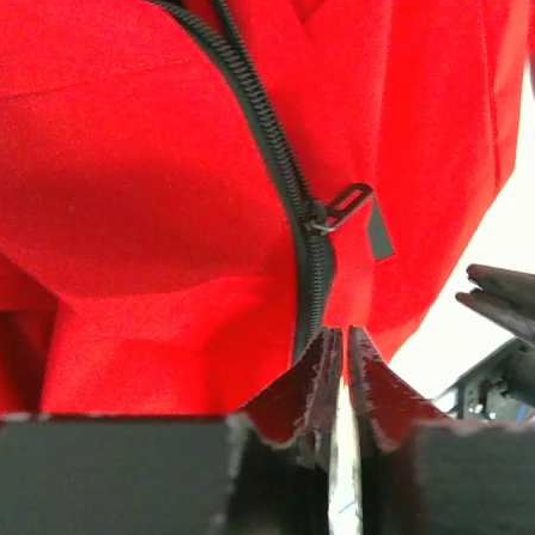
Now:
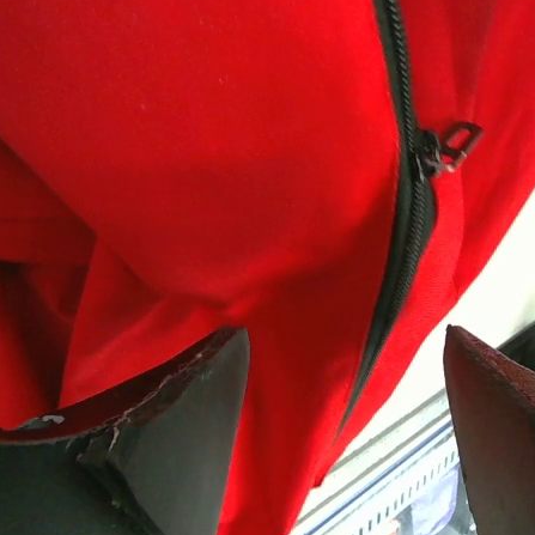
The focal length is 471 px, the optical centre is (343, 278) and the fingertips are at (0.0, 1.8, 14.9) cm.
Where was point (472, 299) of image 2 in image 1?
[441, 320]
